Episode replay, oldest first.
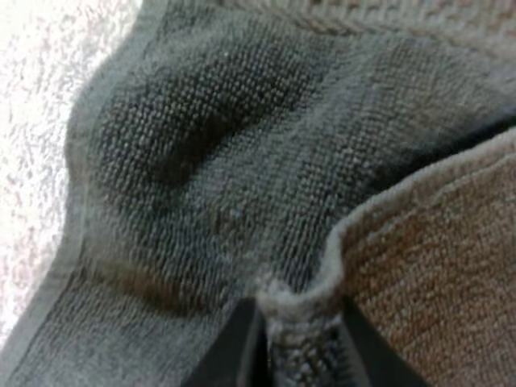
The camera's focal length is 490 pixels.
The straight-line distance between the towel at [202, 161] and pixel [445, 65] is eight centimetres.
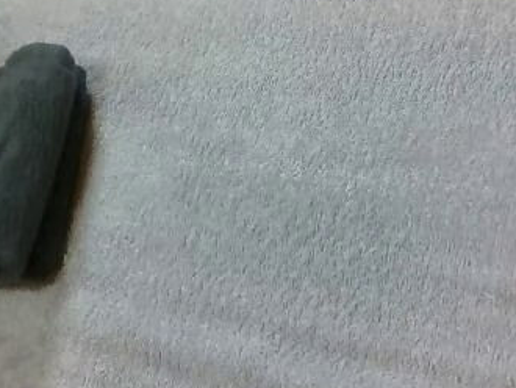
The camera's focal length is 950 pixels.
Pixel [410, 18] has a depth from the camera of fifty-one centimetres.
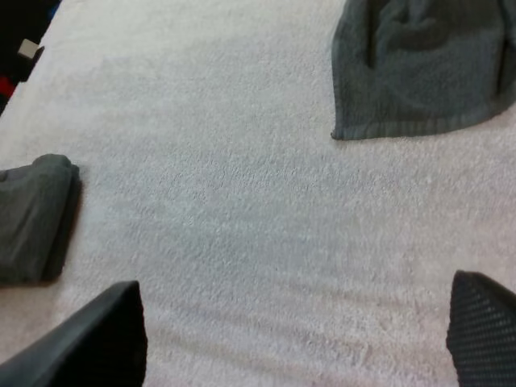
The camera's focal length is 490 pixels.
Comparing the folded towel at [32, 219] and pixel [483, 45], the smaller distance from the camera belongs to pixel [483, 45].
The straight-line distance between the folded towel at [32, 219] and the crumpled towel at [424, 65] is forty-four centimetres.
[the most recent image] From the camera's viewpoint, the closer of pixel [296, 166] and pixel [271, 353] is pixel [271, 353].
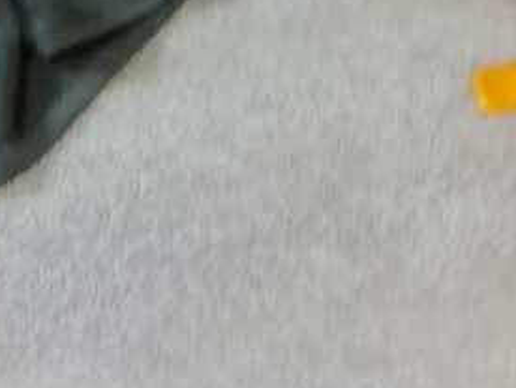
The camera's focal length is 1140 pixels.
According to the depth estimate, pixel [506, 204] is forty-three centimetres from the camera.
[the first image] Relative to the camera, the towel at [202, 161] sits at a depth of fifteen centimetres.
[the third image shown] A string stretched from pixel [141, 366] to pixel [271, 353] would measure thirty-three centimetres.
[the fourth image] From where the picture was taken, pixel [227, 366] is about forty centimetres away.
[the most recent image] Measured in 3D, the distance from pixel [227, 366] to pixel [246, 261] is five centimetres.
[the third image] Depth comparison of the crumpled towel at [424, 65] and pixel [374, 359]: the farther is the crumpled towel at [424, 65].
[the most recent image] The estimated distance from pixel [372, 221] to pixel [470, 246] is four centimetres.
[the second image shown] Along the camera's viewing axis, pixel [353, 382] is forty-five centimetres out.
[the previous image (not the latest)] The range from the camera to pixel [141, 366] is eleven centimetres.
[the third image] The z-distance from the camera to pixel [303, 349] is forty-one centimetres.
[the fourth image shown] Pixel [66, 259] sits forty-four centimetres from the camera.
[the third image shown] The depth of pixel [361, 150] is forty-seven centimetres.
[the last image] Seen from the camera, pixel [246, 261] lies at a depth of forty-three centimetres.
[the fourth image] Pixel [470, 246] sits forty-two centimetres from the camera.
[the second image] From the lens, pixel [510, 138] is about forty-five centimetres away.
